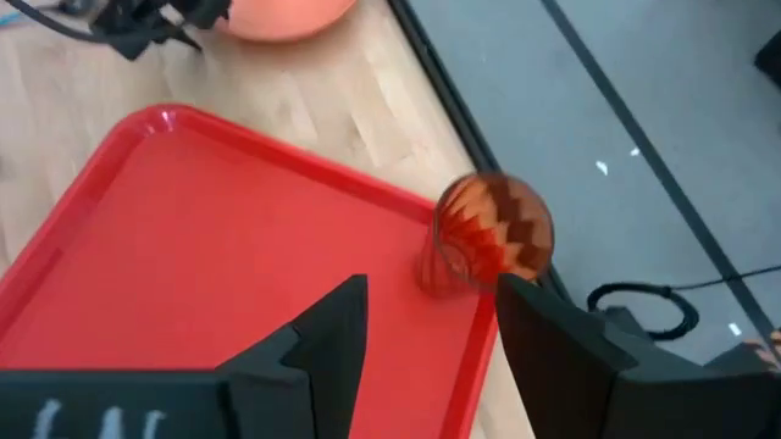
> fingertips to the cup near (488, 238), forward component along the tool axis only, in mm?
approx. 242 mm
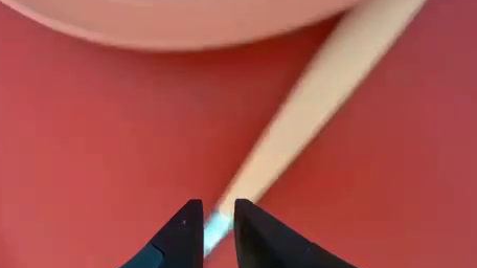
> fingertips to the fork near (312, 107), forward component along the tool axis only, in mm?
approx. 35 mm
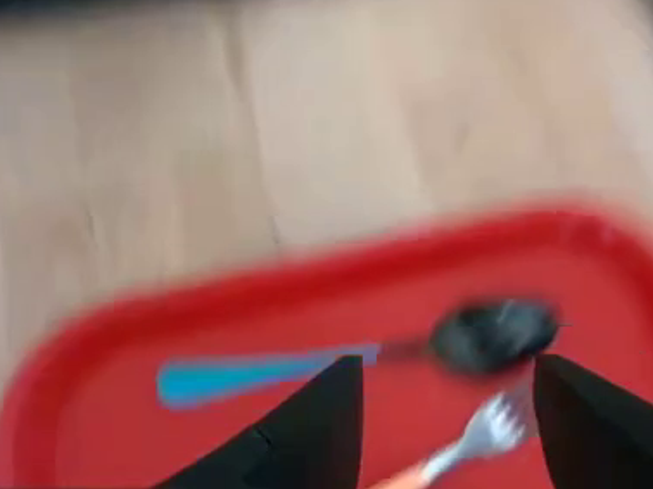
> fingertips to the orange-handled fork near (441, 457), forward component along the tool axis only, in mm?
approx. 136 mm
